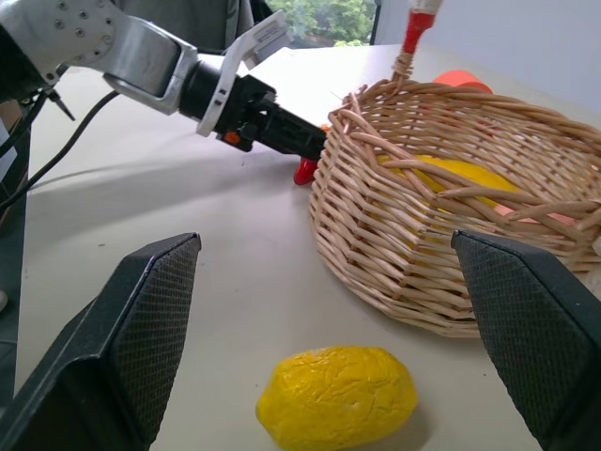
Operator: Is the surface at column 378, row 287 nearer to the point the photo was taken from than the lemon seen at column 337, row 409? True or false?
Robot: False.
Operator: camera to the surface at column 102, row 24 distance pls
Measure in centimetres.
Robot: 25.2 centimetres.
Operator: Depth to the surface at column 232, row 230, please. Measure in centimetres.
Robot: 29.0 centimetres.
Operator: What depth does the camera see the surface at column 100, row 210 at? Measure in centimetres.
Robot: 29.5 centimetres.
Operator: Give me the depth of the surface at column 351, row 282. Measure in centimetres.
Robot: 23.8 centimetres.
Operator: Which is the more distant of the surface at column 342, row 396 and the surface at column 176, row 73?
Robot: The surface at column 176, row 73.
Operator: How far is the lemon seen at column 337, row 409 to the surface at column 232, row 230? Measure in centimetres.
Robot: 16.7 centimetres.
